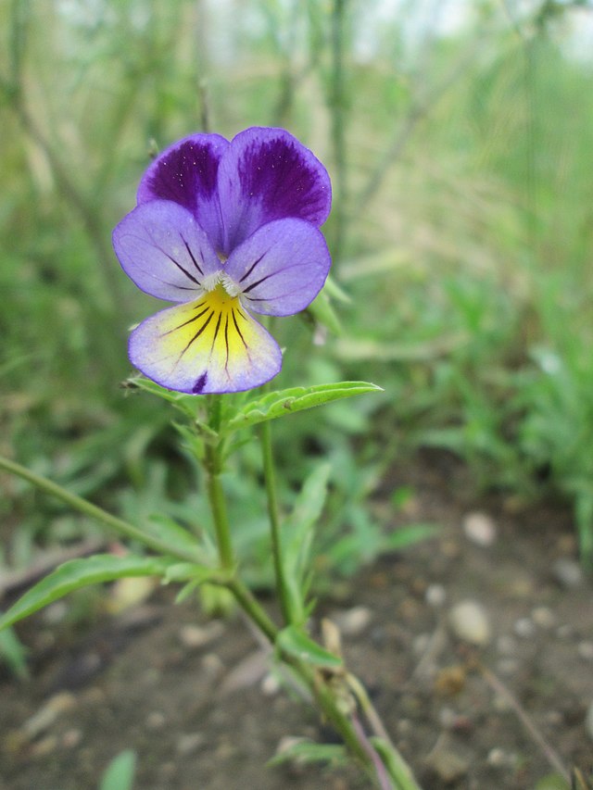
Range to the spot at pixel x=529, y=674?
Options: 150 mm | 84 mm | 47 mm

150 mm

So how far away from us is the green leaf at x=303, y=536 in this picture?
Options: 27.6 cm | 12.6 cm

12.6 cm

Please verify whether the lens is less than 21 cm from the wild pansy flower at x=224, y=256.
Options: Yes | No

Yes

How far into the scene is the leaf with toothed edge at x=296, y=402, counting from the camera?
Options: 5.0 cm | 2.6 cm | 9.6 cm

9.6 cm

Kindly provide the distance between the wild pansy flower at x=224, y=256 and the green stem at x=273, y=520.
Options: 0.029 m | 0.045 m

0.029 m

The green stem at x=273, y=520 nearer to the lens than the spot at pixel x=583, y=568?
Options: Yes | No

Yes

